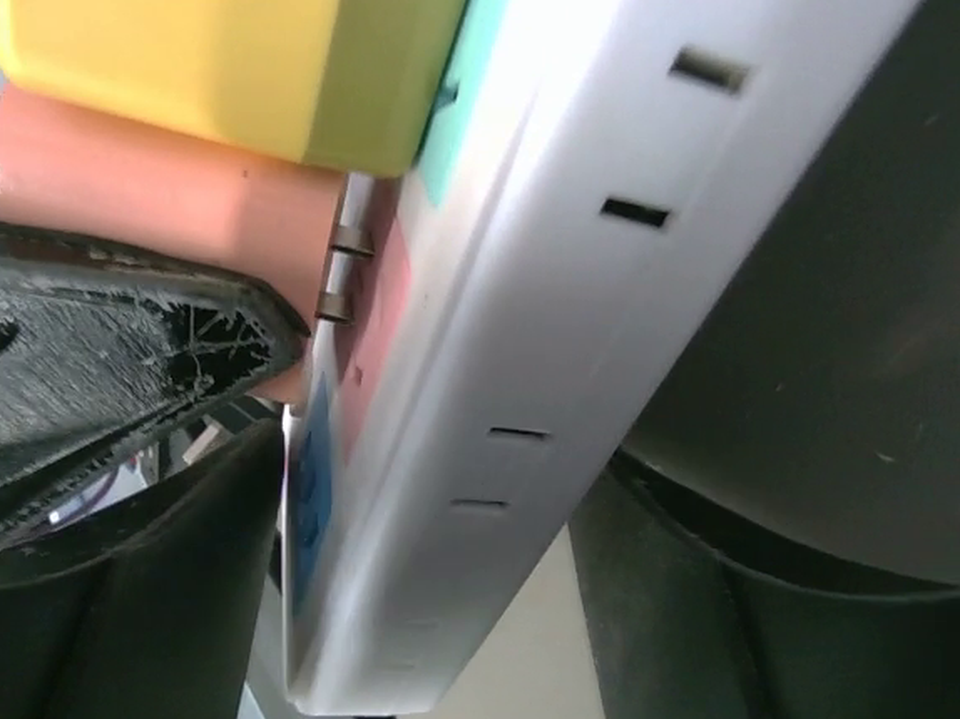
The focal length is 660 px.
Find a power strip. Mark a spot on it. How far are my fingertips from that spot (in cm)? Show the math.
Where the fingertips would meet: at (421, 432), depth ≈ 14.9 cm
Power strip: at (663, 79), depth ≈ 5.1 cm
Ahead = object depth - fingertip depth = 5.1 - 14.9 = -9.8 cm
Right of the fingertips ≈ 2.1 cm
Down from the fingertips ≈ -4.1 cm
Total distance = √(ahead² + right² + down²) = √((-9.8)² + 2.1² + (-4.1)²) = 10.8 cm
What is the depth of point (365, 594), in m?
0.088
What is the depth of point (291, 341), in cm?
8.6
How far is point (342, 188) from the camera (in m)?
0.083
